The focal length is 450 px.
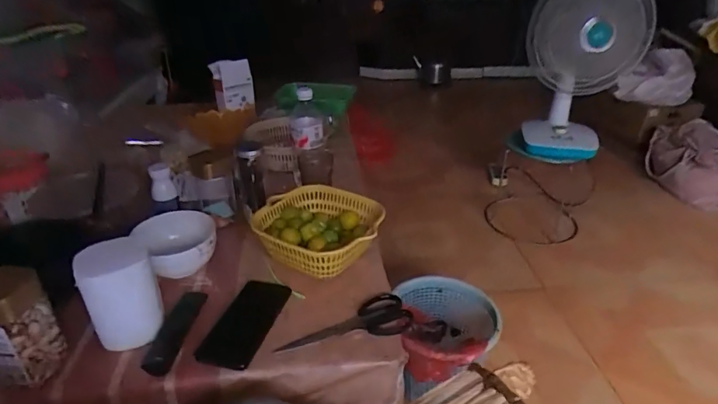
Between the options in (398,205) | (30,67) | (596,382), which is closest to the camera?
(596,382)

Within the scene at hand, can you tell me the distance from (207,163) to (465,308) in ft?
2.174

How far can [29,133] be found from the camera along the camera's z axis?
4.588 ft

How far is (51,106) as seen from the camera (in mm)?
1203

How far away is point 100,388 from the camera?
594mm

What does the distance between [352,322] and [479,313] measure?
499 mm

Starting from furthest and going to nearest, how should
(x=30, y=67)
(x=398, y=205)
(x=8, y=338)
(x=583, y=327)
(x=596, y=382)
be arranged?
(x=398, y=205)
(x=30, y=67)
(x=583, y=327)
(x=596, y=382)
(x=8, y=338)

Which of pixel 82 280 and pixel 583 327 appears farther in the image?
pixel 583 327

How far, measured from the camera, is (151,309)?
0.623 m

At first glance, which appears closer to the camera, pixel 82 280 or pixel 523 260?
pixel 82 280

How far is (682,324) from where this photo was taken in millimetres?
1218

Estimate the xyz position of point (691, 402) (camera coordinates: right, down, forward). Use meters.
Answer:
(0.756, 0.457, 1.033)

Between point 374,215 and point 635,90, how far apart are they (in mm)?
1773

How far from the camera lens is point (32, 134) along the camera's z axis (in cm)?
139.5

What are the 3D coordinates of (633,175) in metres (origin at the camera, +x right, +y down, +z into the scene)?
(1.133, -0.111, 1.873)

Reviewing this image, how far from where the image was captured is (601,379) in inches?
42.20

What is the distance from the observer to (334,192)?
2.813 ft

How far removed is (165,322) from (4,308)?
0.191 m

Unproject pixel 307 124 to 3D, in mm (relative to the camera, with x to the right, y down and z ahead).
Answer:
(-107, -161, 944)

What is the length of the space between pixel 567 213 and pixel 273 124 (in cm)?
109.2

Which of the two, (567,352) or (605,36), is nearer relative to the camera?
(567,352)

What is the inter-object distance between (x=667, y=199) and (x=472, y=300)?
119.4cm

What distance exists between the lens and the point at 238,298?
705mm
